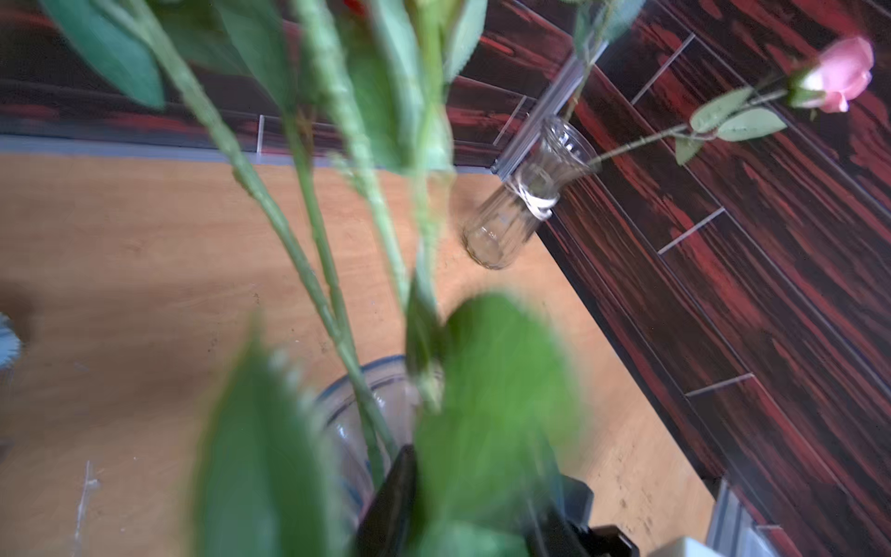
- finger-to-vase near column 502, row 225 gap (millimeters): 401
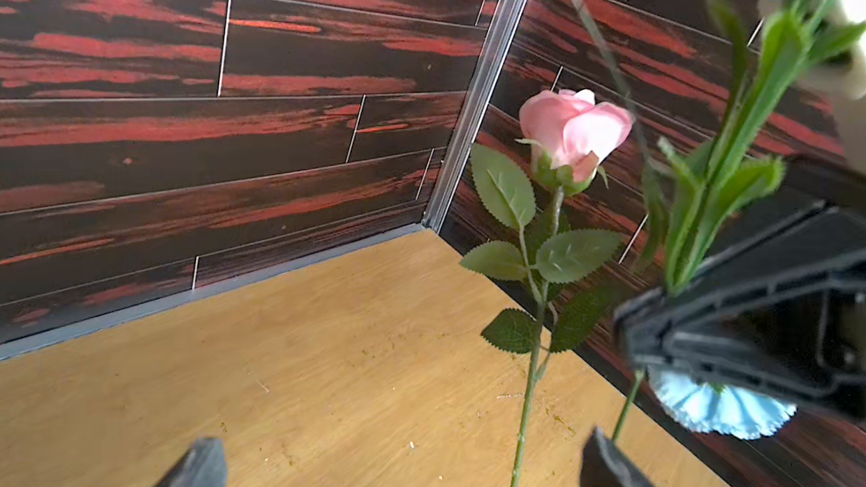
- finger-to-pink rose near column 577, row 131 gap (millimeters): 222
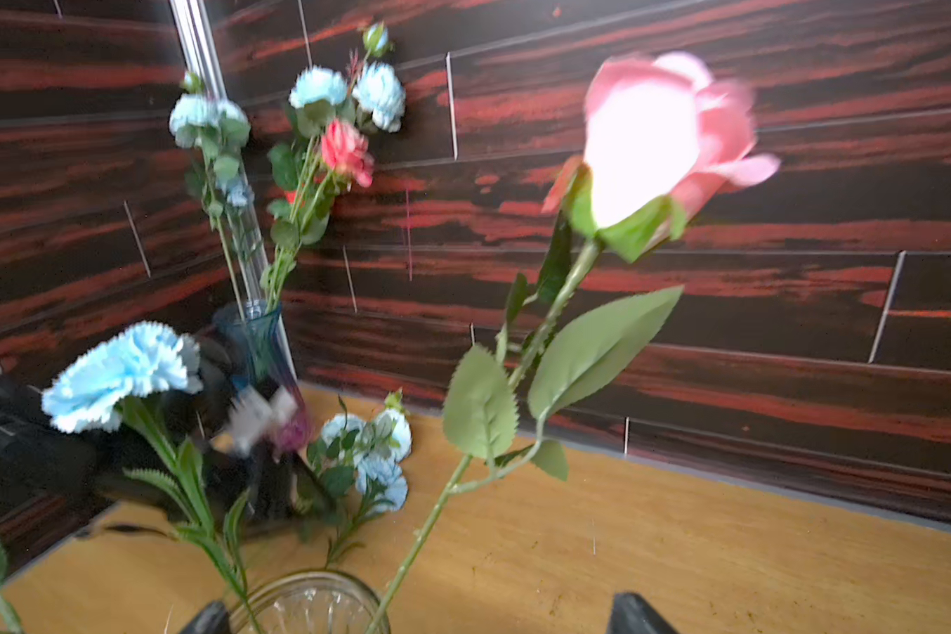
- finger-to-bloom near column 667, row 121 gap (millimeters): 158
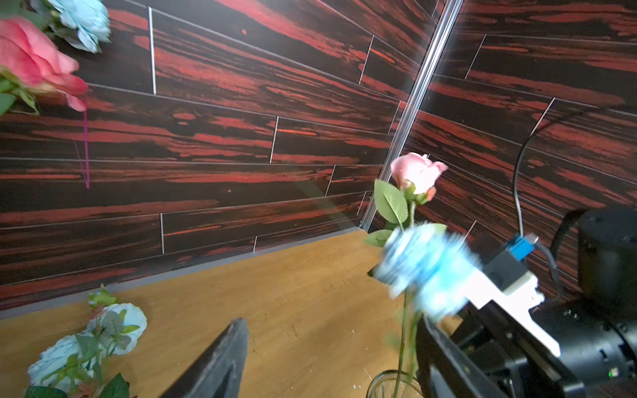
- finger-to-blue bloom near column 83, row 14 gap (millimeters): 394
